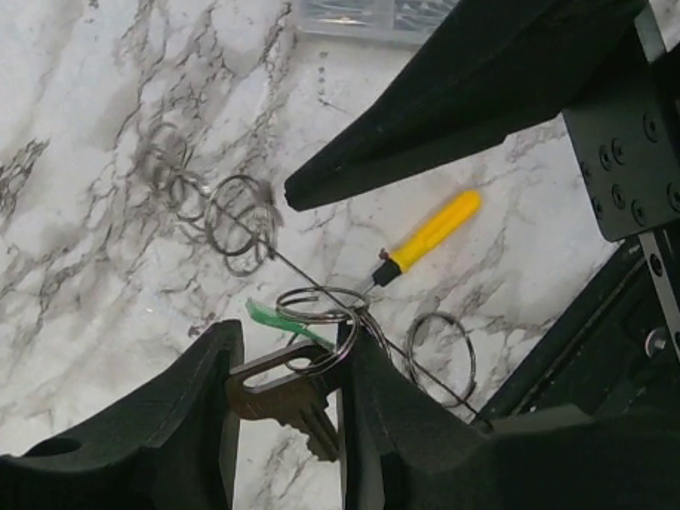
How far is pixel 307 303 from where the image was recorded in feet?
1.432

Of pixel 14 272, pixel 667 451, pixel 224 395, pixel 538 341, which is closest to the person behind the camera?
pixel 667 451

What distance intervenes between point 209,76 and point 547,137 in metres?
0.263

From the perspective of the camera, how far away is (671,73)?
118mm

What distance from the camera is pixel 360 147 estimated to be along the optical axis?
13.6 cm

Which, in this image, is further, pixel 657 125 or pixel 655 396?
pixel 655 396

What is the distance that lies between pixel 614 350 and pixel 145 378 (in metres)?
0.368

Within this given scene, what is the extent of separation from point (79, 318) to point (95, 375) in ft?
0.144

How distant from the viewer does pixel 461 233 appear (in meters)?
0.453

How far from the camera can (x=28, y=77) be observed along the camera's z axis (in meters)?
0.400

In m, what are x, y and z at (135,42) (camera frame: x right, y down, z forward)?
(-0.147, -0.153, 0.410)

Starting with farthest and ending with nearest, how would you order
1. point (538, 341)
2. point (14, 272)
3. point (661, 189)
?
1. point (538, 341)
2. point (14, 272)
3. point (661, 189)

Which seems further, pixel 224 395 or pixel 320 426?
pixel 320 426

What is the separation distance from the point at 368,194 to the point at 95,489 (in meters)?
0.401

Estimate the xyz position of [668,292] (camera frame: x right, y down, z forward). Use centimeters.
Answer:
(8.1, 0.9, 14.5)

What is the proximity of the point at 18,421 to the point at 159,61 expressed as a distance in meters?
0.280

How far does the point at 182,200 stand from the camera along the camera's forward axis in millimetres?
420

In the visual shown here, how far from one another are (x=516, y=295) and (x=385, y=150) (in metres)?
0.352

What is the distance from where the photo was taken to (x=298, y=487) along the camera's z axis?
0.441 meters

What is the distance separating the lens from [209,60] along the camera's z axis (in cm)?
41.9

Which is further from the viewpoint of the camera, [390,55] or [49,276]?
[390,55]

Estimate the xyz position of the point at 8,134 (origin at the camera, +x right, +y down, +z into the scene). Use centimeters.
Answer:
(-23.5, -8.5, 39.9)

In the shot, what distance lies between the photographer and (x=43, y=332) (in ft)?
1.338
